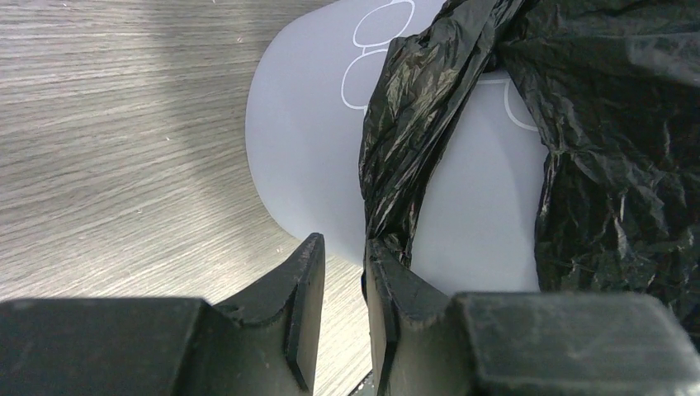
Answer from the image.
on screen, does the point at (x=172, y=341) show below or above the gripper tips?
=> below
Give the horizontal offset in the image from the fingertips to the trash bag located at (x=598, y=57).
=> right by 2.7in
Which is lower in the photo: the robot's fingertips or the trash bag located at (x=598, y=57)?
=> the robot's fingertips
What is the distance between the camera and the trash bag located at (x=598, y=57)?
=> 3.7in
